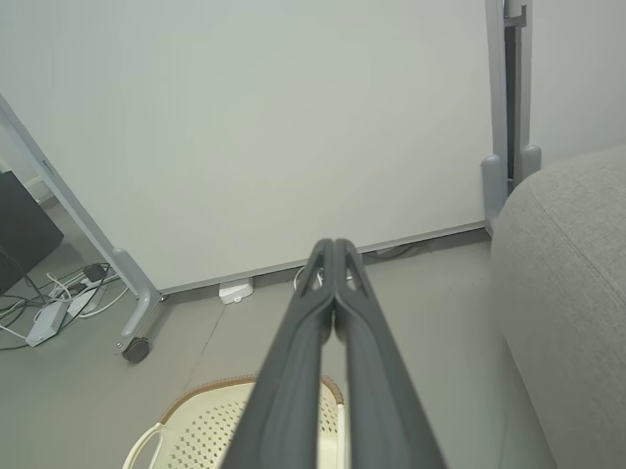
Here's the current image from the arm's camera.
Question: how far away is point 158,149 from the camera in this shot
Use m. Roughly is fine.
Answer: 0.70 m

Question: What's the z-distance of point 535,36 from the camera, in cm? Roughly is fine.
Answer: 51 cm

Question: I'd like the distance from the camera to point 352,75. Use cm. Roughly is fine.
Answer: 58 cm

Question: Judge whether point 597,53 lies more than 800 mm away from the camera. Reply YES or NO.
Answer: NO

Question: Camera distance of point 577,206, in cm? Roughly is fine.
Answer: 29 cm

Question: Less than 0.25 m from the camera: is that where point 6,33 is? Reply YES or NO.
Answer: NO

